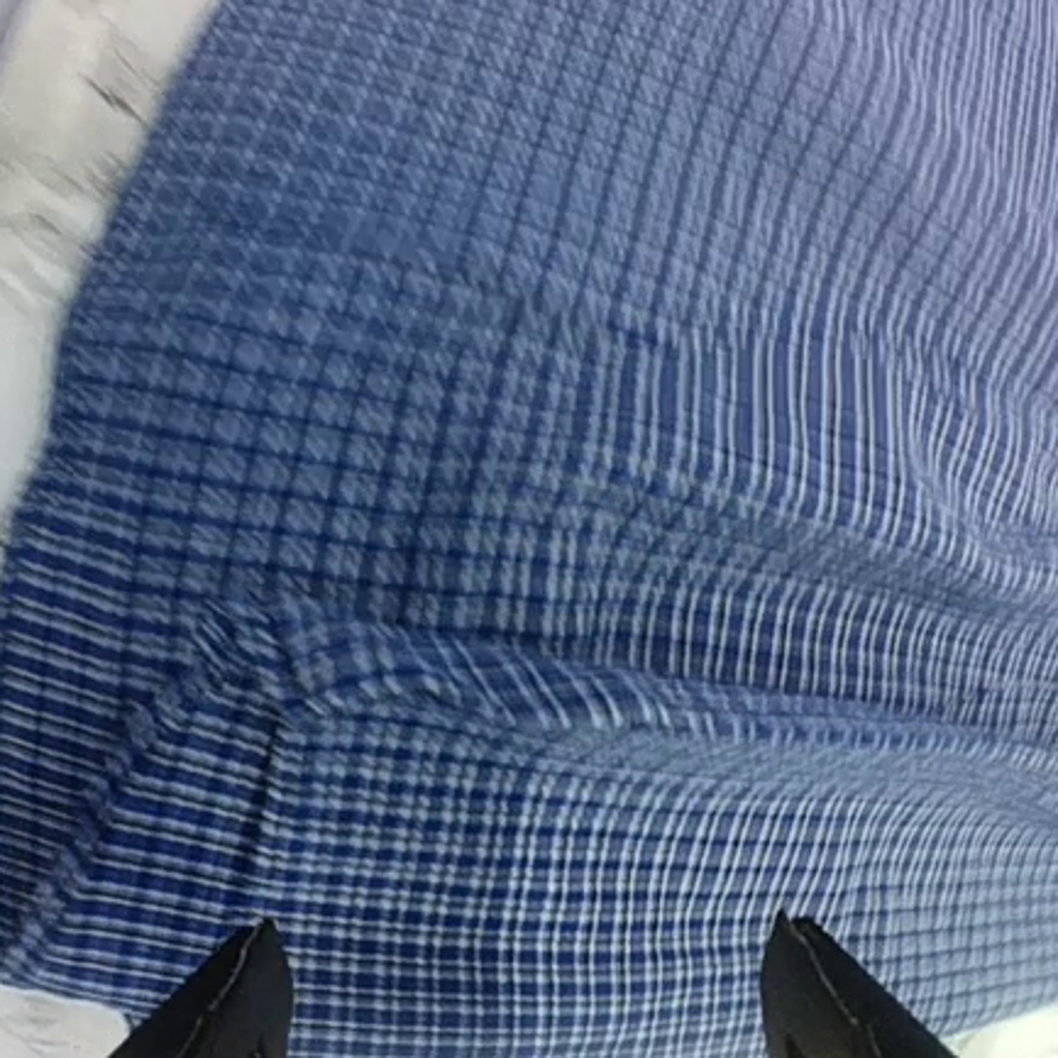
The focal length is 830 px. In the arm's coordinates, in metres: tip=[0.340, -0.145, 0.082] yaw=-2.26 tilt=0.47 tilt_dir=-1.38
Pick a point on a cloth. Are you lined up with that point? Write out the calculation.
Cloth: pixel (658, 477)
Spot straight below the gripper: (415, 777)
Gap right in the image ≈ 0.056 m
Gap up in the image ≈ 0.059 m
Image right, in the arm's axes = (cos(yaw), sin(yaw)) = (cos(-2.26), sin(-2.26)) = (-0.636, -0.772)
Image up, in the arm's axes = (-sin(yaw), cos(yaw)) = (0.772, -0.636)
Move = gap right × image right + gap up × image up = 0.056 × (-0.636, -0.772) + 0.059 × (0.772, -0.636) = (0.010, -0.081) m
Goal = tip + move = (0.340, -0.145) + (0.010, -0.081) = (0.350, -0.226) m
Length of the move = √(0.010² + (-0.081)²) = 0.082 m
Lined up (within 0.02 m)? 0.082 ≥ 0.02, so no
